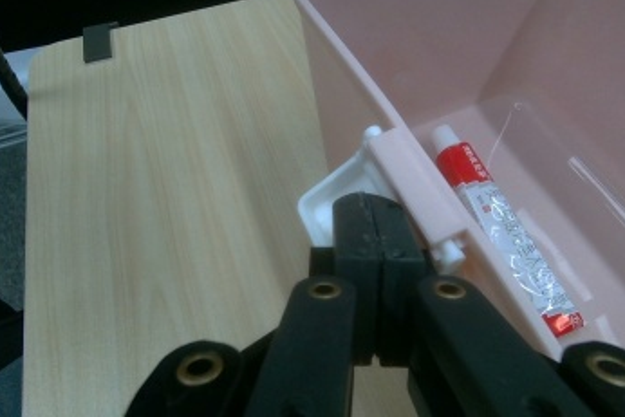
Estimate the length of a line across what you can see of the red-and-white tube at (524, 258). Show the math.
Real size ≈ 12.7 cm
Opposite edges: (437, 131), (573, 329)
Apparent size = √((573 - 437)² + (329 - 131)²) = 240 px
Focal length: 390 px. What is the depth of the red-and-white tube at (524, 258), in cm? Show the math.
Depth = focal length × real size / apparent size = 390 × 12.7 / 240 = 20.6 cm
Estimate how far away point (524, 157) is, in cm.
24.4
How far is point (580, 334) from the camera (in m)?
0.192
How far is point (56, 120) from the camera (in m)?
0.269
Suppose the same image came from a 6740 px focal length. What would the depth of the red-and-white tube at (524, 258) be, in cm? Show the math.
Depth = focal length × real size / apparent size = 6740 × 12.7 / 240 = 356.7 cm
